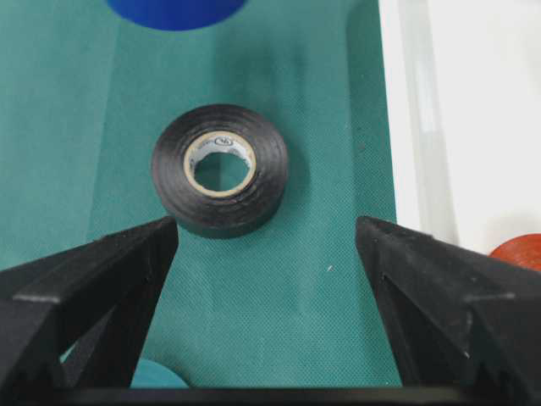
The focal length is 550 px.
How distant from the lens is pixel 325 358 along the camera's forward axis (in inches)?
10.32

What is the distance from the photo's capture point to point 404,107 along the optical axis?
265 millimetres

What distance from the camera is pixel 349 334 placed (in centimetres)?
26.7

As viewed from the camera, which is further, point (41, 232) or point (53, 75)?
point (53, 75)

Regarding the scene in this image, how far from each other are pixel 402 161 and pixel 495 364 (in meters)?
0.18

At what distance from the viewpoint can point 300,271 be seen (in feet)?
0.91

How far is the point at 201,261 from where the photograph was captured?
27.9 cm

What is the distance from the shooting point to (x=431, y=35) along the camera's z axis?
0.33 metres

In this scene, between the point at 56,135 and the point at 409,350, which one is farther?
the point at 56,135

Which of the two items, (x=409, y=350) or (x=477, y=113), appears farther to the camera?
(x=477, y=113)

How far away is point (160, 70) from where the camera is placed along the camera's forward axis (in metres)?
0.32

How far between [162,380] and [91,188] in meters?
0.11

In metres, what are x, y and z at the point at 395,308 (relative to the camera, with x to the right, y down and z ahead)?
(0.029, 0.025, 0.128)

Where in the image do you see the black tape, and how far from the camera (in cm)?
[221, 169], 29.8 cm

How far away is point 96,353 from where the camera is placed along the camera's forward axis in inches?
4.74

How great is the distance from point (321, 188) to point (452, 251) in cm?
18.3

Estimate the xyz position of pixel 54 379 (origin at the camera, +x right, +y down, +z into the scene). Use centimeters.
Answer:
(-3.5, 2.9, 8.9)
